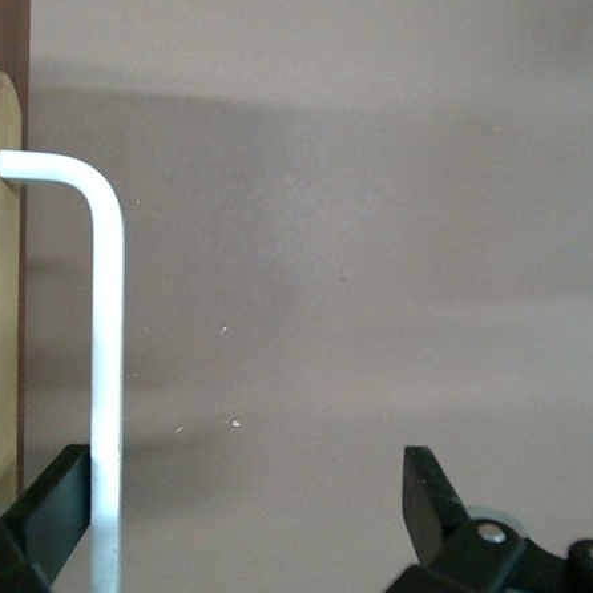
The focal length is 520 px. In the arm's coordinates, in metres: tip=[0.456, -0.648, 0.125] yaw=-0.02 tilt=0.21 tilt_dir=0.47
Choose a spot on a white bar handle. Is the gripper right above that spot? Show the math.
White bar handle: at (17, 166)
Going straight down, the gripper lands at: (223, 392)
Gap right in the picture ≈ -0.062 m
Gap up in the picture ≈ 0.093 m
Picture right, in the arm's axes = (cos(yaw), sin(yaw)) = (cos(-0.02), sin(-0.02)) = (1.000, -0.020)
Picture up, in the arm's axes = (-sin(yaw), cos(yaw)) = (0.020, 1.000)
Move = gap right * picture right + gap up * picture up = -0.062 * (1.000, -0.020) + 0.093 * (0.020, 1.000) = (-0.060, 0.094) m
Target = tip + move = (0.456, -0.648) + (-0.060, 0.094) = (0.396, -0.554) m
Length of the move = sqrt((-0.060)^2 + 0.094^2) = 0.112 m
Lined up (within 0.02 m)? 0.112 >= 0.02, so no
